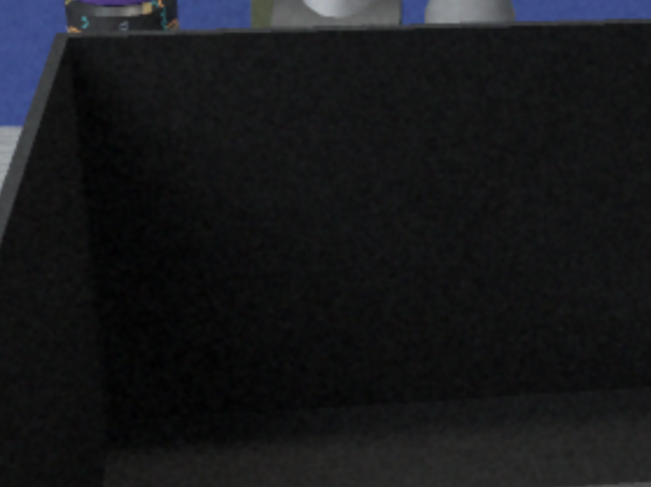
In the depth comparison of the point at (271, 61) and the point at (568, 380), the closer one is the point at (271, 61).
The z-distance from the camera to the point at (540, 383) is 64.4 centimetres.
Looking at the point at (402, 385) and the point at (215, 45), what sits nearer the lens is the point at (215, 45).
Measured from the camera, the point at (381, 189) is 57.2 centimetres away.
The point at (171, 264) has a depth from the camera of 58.7 centimetres.
